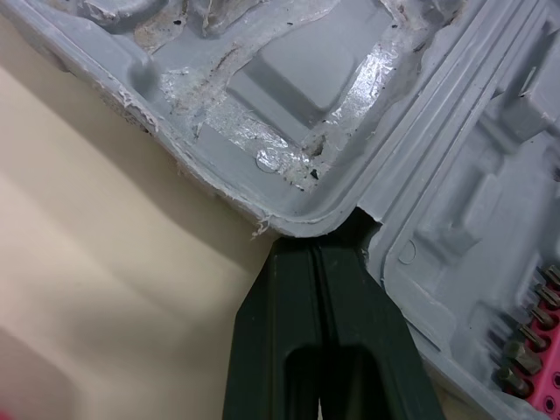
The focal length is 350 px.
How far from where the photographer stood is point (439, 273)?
0.10m

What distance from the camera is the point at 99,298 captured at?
0.291ft

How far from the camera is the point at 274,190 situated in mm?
96

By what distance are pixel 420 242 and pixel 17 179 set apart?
114 millimetres

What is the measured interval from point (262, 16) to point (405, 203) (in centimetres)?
7.3

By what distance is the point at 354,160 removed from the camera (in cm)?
9.2

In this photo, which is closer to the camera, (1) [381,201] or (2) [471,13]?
(1) [381,201]

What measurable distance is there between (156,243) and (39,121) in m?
0.05

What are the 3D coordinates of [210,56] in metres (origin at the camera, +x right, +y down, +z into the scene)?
(-0.020, -0.046, 0.101)

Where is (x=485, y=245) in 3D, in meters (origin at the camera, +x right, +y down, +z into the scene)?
(0.070, 0.011, 0.113)

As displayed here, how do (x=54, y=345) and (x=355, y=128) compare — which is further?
(x=355, y=128)

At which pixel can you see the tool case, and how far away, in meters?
[367,106], 0.110 meters

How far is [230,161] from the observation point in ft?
0.31

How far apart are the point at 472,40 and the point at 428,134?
46 mm

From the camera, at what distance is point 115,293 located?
0.295ft

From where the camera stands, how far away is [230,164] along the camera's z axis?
9.5 cm

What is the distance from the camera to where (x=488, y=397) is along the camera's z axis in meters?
0.09
